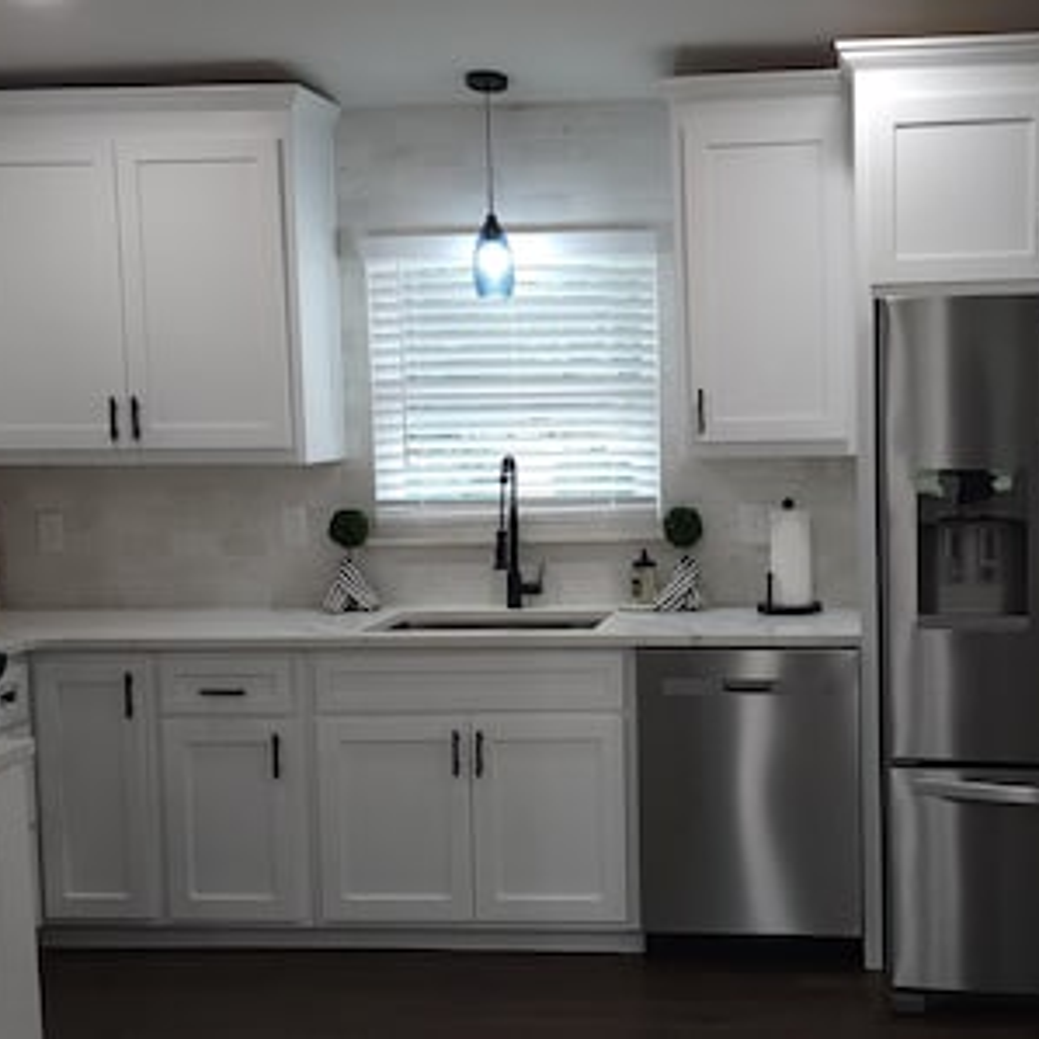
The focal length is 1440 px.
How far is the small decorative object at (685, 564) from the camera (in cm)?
406.6
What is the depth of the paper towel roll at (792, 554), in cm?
387.5
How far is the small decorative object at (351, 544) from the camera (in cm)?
412.5
